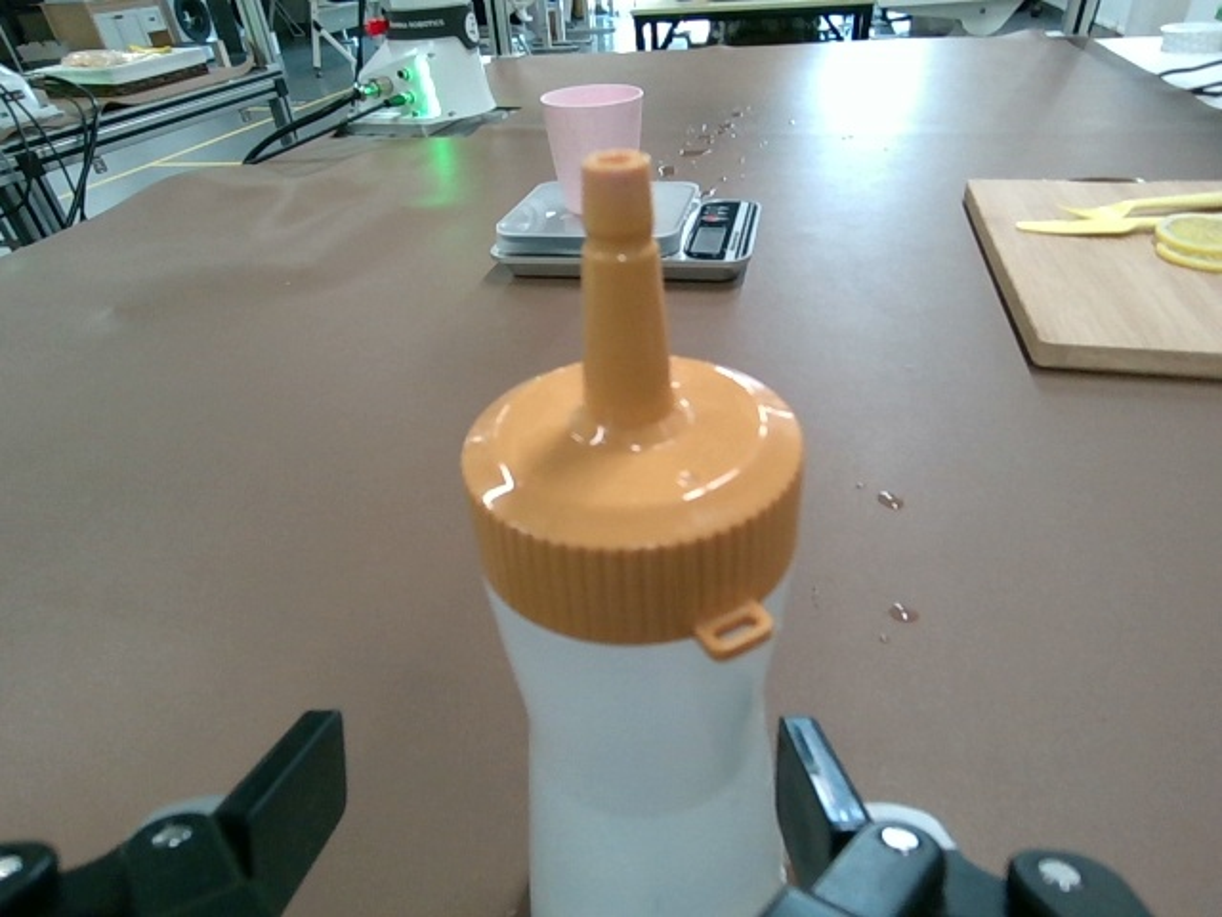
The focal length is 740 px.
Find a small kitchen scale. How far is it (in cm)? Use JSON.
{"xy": [707, 237], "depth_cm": 57.5}
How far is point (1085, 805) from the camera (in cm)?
22.0
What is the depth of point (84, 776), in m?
0.249
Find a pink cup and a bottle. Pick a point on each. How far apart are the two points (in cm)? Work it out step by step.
Pink cup: at (596, 115), depth ~ 51.7 cm
Bottle: at (634, 476), depth ~ 10.1 cm
Gap in the image plane ~ 24.6 cm
Depth gap = 51.7 - 10.1 = 41.6 cm
Distance = sqrt(gap in the image plane**2 + depth gap**2) = sqrt(24.6**2 + 41.6**2) = 48.3 cm
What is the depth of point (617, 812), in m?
0.132
